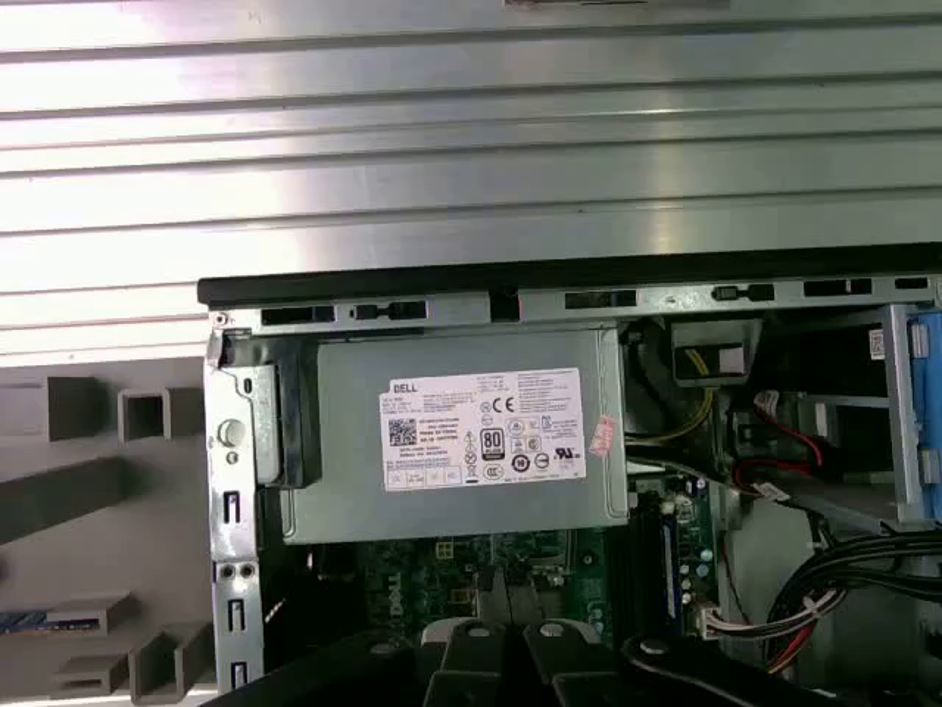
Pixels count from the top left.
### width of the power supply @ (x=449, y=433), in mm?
approx. 77 mm

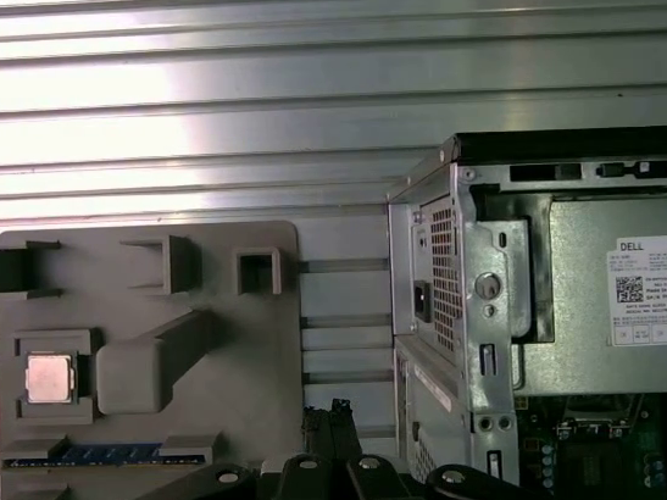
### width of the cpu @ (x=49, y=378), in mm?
approx. 33 mm

